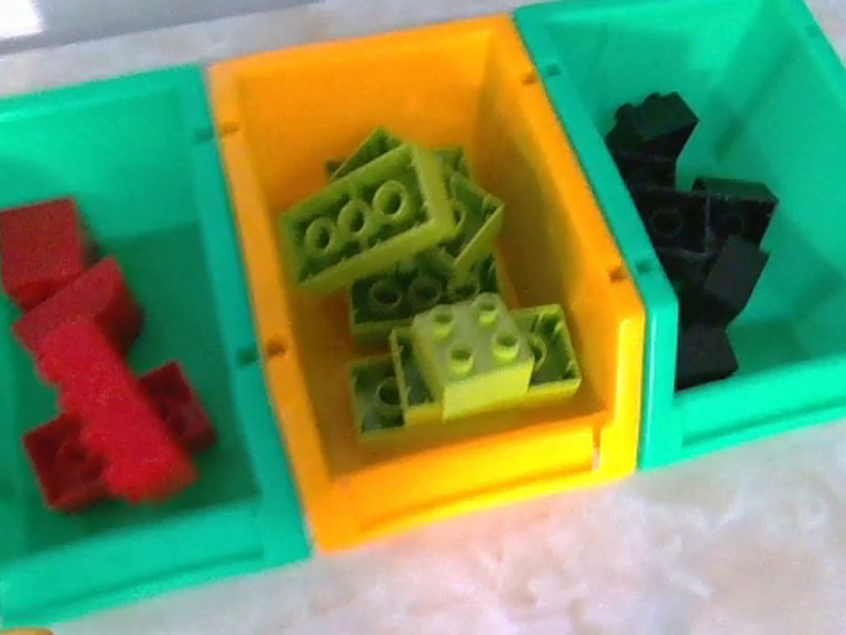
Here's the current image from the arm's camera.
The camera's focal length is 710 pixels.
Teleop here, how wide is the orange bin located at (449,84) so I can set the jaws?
Around 12.1 centimetres, I'd say.
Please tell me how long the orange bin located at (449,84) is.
18.2 centimetres, roughly.
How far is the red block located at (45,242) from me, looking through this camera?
27.9 centimetres or so.
